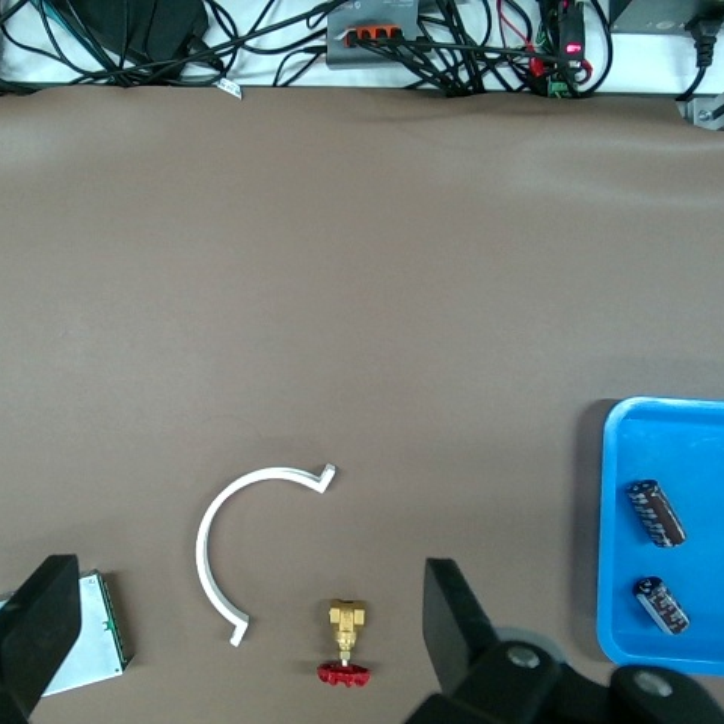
Q: How far must the jaws travel forward to reach the level of the white curved clip? Answer in inches. Roughly is fine. Write numbers in words.
A: Sixteen inches
